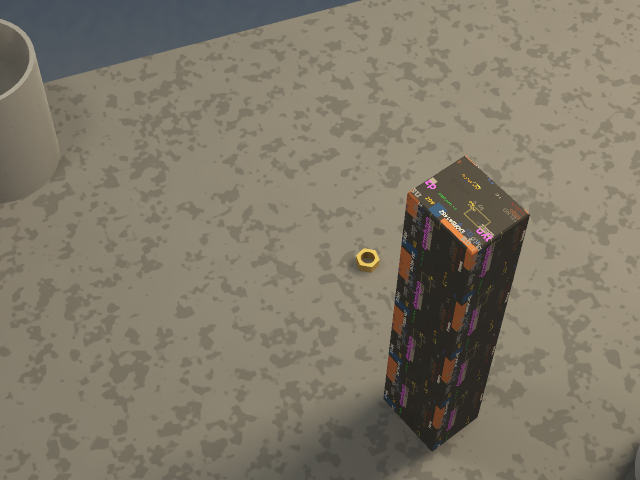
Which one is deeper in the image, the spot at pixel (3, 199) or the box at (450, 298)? Farther: the spot at pixel (3, 199)
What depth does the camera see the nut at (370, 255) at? Its depth is about 764 mm.
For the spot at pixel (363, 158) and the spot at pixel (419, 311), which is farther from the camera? It's the spot at pixel (363, 158).
